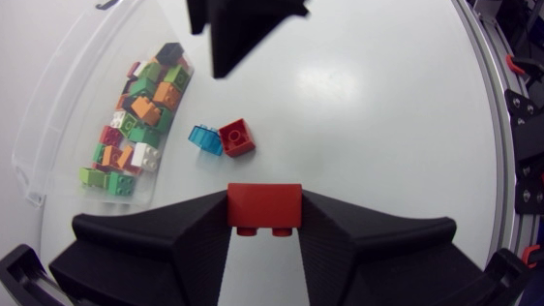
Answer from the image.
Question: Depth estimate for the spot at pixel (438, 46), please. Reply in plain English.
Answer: 23.4 centimetres from the camera.

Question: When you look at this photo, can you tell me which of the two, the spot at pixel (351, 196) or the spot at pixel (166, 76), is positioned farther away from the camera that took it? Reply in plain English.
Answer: The spot at pixel (166, 76) is the farther one.

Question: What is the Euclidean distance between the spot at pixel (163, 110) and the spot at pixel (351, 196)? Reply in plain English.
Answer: Close to 25.5 centimetres.

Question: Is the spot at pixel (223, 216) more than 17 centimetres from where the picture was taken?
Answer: No

